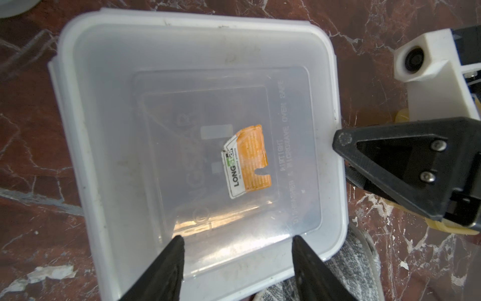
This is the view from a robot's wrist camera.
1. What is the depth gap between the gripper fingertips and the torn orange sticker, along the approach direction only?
~5.7 centimeters
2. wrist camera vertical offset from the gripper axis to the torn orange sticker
up 0.4 centimeters
